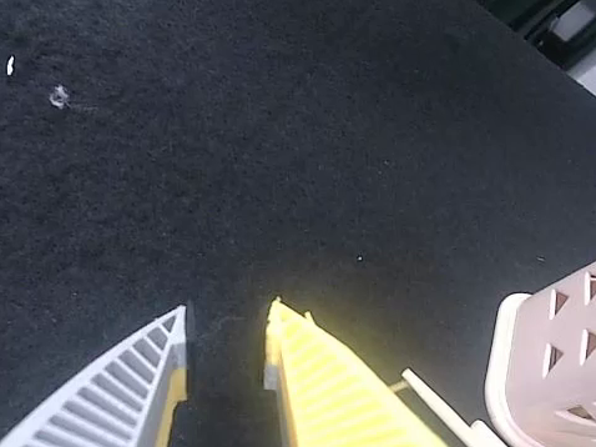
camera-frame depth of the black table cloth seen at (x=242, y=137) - 23.2 cm
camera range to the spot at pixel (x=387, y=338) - 21.7 cm
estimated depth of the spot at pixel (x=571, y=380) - 19.9 cm
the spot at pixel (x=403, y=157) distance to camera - 27.0 cm
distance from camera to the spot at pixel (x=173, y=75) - 23.1 cm
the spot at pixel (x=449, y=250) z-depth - 25.5 cm
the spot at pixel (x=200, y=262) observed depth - 19.7 cm
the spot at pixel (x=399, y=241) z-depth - 24.4 cm
